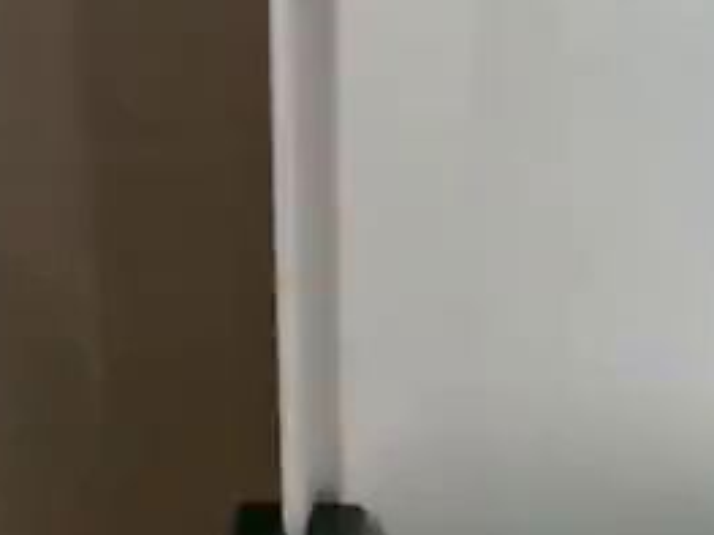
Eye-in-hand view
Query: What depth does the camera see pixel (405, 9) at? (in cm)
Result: 14.6 cm
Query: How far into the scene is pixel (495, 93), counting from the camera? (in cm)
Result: 15.0 cm
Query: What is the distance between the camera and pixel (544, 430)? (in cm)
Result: 16.5 cm
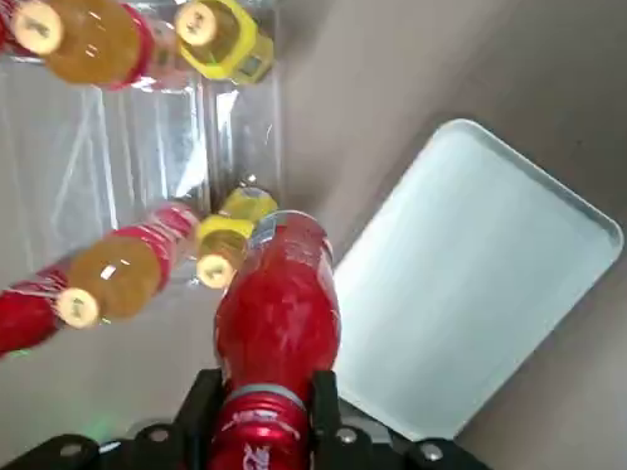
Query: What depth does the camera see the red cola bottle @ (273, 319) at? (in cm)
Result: 16.5 cm
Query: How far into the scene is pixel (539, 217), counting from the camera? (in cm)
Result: 59.3 cm
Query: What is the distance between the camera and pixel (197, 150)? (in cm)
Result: 58.6 cm
